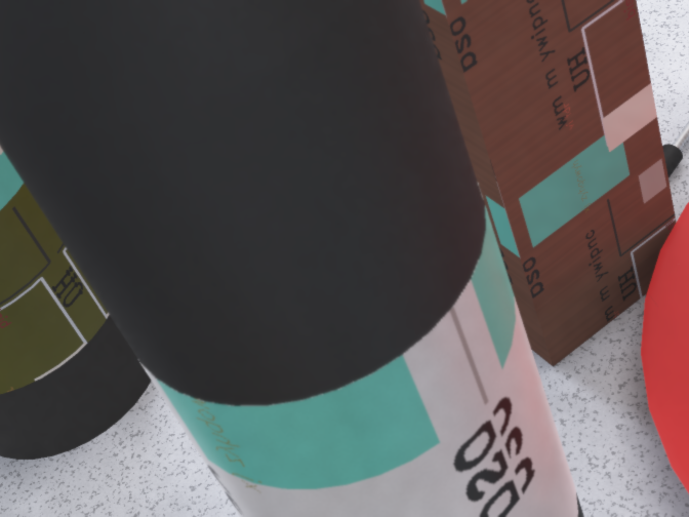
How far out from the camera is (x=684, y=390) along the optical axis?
1.322 ft

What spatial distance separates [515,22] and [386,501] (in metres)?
0.14

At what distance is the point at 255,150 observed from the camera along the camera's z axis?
8.75 inches

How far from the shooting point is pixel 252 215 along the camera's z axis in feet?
0.76

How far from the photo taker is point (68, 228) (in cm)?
24.7

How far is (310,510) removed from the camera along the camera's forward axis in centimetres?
29.6

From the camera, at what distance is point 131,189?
226 mm

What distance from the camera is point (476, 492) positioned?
12.00 inches

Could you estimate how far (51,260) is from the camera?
0.45 m

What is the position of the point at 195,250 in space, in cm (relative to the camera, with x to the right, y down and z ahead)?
(-2.7, -0.1, 23.6)

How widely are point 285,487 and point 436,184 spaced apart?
0.268 ft

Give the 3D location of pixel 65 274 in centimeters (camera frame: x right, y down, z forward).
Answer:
(-9.9, 0.6, 45.6)

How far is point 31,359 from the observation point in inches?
18.12

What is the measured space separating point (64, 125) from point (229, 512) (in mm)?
257

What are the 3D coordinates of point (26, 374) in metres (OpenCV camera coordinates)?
(-0.115, 0.042, 0.464)

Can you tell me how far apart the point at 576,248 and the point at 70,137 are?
9.49 inches

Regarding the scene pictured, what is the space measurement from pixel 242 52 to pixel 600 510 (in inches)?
9.64
